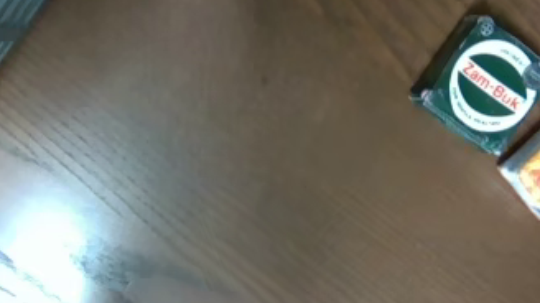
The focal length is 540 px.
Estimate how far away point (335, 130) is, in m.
0.351
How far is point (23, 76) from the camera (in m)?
0.337
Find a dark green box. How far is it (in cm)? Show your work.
Pixel: (481, 86)
Edges: (451, 129), (516, 40)
Apparent span = √((516 − 451)² + (129 − 40)²) = 110 px
Physical span ≈ 6.6 cm
Distance from the camera = focal length × physical span / apparent span = 540 × 6.6 / 110 = 32.4 cm
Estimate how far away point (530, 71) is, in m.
0.327
